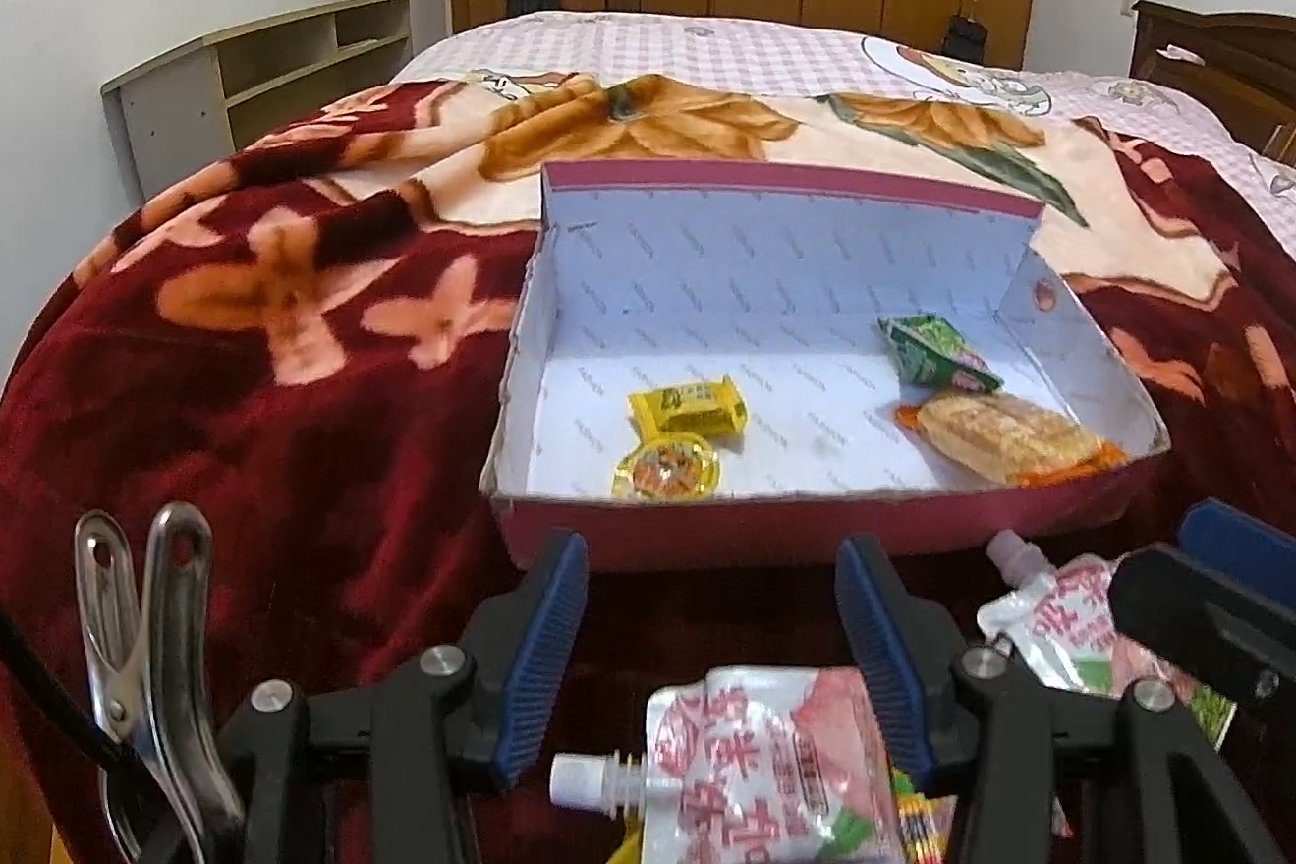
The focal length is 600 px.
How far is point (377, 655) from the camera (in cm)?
17.1
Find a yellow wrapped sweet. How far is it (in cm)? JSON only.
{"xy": [688, 405], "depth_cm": 25.2}
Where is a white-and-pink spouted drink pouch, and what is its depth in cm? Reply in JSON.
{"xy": [761, 789], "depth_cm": 13.3}
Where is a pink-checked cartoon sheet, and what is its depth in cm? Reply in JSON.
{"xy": [732, 47], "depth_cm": 85.1}
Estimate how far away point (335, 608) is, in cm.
18.6
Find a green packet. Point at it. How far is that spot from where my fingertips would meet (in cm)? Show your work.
Where the fingertips would meet: pixel (703, 546), depth ≈ 13.1 cm
Green packet: pixel (932, 354), depth ≈ 26.0 cm
Ahead = object depth - fingertip depth = 26.0 - 13.1 = 12.9 cm
Right of the fingertips ≈ 10.4 cm
Down from the fingertips ≈ -5.1 cm
Straight-line distance = sqrt(ahead^2 + right^2 + down^2) = sqrt(12.9^2 + 10.4^2 + (-5.1)^2) = 17.3 cm
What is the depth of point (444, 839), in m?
0.045
